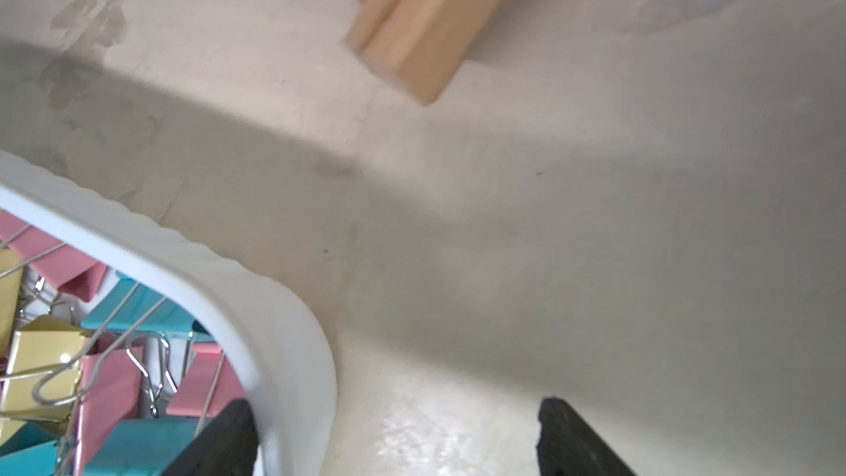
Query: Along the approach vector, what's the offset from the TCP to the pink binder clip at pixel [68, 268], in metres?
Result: 0.077
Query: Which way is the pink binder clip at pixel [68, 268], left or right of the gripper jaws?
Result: left
